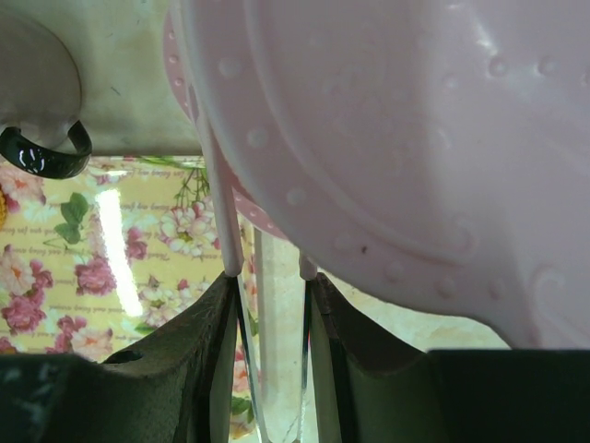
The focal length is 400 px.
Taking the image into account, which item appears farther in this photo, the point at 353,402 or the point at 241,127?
the point at 241,127

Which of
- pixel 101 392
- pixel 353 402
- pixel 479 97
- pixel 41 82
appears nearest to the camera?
pixel 101 392

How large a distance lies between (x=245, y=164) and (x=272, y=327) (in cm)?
20.7

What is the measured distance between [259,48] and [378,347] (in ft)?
0.254

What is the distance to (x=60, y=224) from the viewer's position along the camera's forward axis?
274 millimetres

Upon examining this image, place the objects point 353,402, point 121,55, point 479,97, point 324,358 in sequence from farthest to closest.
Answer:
1. point 121,55
2. point 479,97
3. point 324,358
4. point 353,402

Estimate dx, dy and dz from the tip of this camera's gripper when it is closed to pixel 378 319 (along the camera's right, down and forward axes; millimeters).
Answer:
(66, 49, 137)

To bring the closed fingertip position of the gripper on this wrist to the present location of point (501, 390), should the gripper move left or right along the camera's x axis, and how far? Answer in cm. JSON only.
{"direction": "right", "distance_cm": 2.3}

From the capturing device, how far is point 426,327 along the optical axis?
0.285 meters

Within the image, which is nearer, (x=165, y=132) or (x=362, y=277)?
(x=362, y=277)

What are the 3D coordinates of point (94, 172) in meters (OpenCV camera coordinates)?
(-0.134, -0.033, 0.263)

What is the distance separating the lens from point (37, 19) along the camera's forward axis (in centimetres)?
24.0

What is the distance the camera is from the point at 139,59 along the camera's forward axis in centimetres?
24.4

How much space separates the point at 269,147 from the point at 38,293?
26.9 centimetres

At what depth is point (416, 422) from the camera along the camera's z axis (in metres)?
0.045

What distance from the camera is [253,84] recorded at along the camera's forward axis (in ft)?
0.336

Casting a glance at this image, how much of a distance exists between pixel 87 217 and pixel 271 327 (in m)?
0.151

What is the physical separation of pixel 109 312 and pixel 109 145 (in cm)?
12.3

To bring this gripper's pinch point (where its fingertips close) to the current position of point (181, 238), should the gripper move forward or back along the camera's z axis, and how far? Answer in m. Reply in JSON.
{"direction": "forward", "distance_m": 0.124}

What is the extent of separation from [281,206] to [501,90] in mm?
80

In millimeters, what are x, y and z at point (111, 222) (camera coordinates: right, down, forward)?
(-127, 1, 272)

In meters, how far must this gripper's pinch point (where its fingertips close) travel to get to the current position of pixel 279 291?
0.138

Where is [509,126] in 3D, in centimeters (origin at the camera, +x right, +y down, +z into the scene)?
(6.8, -3.0, 12.8)

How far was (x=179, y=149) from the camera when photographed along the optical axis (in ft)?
0.843

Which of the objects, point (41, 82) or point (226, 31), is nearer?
point (226, 31)

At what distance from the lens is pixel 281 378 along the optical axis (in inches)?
11.92

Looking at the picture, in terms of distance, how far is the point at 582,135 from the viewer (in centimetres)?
12.8
